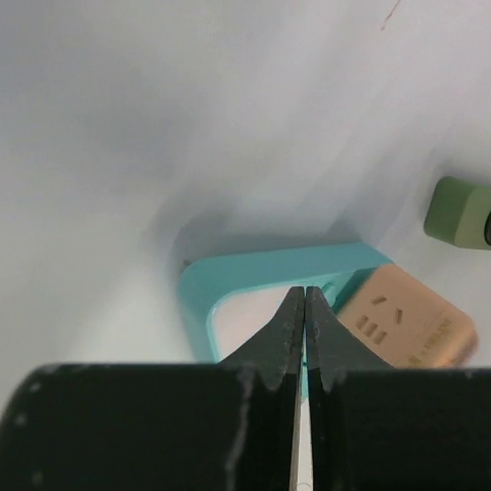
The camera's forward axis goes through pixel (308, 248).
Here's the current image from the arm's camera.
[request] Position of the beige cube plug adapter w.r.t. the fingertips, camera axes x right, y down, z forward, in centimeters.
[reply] [5.4, 2.4, 5.0]
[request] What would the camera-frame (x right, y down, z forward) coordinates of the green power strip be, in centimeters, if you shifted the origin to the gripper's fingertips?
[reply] [11.4, -3.6, 12.1]
